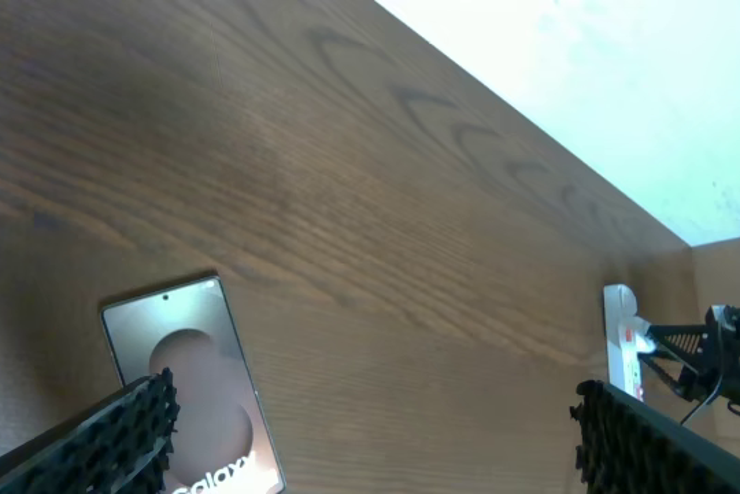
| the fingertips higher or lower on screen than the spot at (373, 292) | lower |
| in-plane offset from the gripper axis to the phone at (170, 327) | 150 mm left; 111 mm down |
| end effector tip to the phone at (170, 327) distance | 258 mm |
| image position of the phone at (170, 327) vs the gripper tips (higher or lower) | higher |
